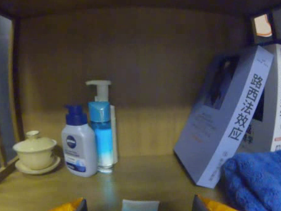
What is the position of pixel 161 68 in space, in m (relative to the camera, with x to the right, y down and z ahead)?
(0.041, -0.083, 0.384)

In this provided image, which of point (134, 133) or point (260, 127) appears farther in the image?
point (134, 133)

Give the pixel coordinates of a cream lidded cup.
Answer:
[36, 150]

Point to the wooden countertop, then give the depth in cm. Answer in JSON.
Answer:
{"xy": [136, 173], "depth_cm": 30.4}

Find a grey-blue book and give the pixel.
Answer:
(226,118)

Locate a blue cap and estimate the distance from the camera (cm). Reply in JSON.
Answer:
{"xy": [76, 117], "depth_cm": 30.0}

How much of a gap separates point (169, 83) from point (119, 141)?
0.531 feet

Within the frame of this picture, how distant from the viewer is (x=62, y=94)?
371 millimetres

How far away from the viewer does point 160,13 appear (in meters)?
0.37

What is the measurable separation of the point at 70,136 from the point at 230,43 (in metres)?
0.38

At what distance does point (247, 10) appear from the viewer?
0.38 metres

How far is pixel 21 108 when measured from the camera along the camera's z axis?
364 millimetres

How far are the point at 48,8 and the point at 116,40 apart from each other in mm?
188

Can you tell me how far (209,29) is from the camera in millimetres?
385

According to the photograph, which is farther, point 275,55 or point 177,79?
point 177,79

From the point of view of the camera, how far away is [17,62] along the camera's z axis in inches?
14.01

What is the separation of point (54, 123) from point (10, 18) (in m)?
0.29

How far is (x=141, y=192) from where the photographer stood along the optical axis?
24.0 cm

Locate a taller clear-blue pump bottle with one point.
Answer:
(102, 126)

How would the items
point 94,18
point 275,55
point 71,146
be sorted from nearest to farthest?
point 275,55 → point 71,146 → point 94,18

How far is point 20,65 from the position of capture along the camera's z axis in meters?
0.36

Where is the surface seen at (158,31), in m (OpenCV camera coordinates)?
(0.034, -0.169, 0.377)
